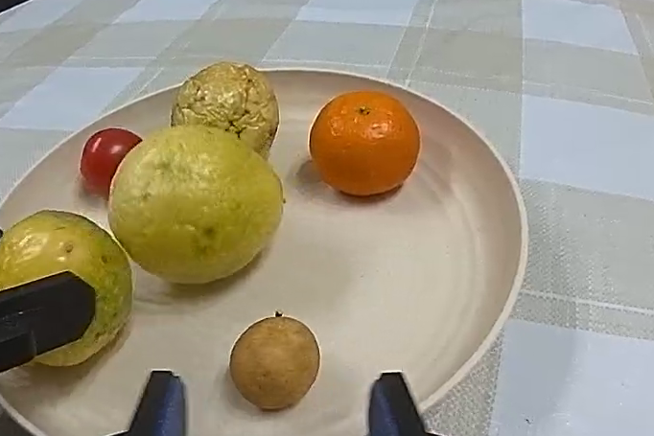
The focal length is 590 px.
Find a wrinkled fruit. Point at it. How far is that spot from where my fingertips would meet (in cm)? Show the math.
Where the fingertips would meet: at (280, 408), depth ≈ 12.9 cm
Wrinkled fruit: at (225, 103), depth ≈ 23.6 cm
Forward = object depth - fingertip depth = 23.6 - 12.9 = 10.7 cm
Right of the fingertips ≈ -2.2 cm
Down from the fingertips ≈ -9.5 cm
Straight-line distance = √(forward² + right² + down²) = √(10.7² + (-2.2)² + (-9.5)²) = 14.5 cm
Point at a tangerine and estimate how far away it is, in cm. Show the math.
Pixel: (362, 144)
Edge pixels: (320, 109), (408, 177)
Size in pixels = √((408 - 320)² + (177 - 109)²) = 111 px
Real size ≈ 4.5 cm
Distance = focal length · real size / size in pixels = 590 · 4.5 / 111 = 23.9 cm
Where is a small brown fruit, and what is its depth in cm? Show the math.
Pixel: (273, 362)
Edge pixels: (241, 396), (309, 329)
Size in pixels = √((309 - 241)² + (396 - 329)²) = 95 px
Real size ≈ 2.9 cm
Distance = focal length · real size / size in pixels = 590 · 2.9 / 95 = 18.0 cm
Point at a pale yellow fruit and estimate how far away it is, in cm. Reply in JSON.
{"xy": [197, 204], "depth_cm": 18.5}
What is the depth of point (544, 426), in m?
0.162
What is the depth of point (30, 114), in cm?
35.5
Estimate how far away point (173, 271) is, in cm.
19.7
